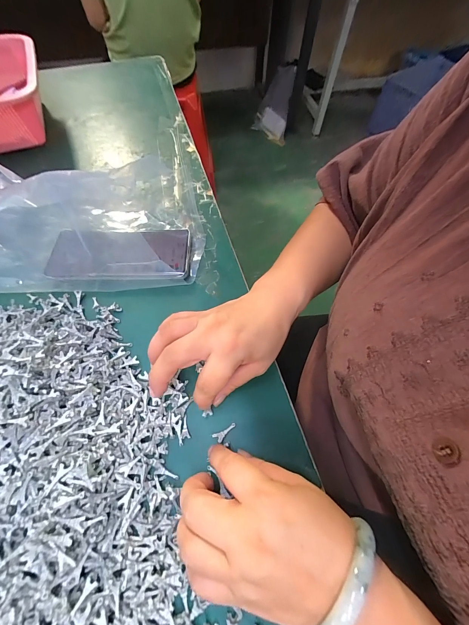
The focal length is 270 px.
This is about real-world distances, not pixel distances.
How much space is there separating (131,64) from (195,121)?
67.6 centimetres

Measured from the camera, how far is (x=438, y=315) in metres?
0.159

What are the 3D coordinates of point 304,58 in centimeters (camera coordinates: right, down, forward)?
(42.3, -154.0, 161.5)

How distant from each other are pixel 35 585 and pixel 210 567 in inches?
5.04

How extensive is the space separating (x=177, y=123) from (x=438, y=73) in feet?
8.197

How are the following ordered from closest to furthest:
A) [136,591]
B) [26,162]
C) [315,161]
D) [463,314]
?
[463,314] < [136,591] < [26,162] < [315,161]

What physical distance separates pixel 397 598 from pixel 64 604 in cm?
20.2

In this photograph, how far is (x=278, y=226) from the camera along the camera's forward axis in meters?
1.397

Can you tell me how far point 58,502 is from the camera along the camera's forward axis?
0.185 meters

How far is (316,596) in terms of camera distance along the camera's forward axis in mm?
143

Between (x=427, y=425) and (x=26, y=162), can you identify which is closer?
(x=427, y=425)

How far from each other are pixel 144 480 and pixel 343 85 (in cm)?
250.1

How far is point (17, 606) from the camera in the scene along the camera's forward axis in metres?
0.170

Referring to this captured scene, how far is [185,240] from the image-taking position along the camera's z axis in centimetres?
32.8

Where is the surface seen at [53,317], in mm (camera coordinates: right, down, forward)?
(-197, 5, 289)

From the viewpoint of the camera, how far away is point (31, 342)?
23.9cm

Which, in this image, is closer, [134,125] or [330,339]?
[330,339]

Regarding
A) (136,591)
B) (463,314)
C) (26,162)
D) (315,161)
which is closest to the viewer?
(463,314)

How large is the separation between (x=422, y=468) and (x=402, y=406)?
34 millimetres

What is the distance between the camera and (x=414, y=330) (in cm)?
16.6

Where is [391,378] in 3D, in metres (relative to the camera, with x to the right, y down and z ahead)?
(0.103, 0.043, 0.174)

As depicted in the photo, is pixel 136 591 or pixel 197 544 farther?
pixel 136 591

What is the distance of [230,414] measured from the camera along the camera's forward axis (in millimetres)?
249
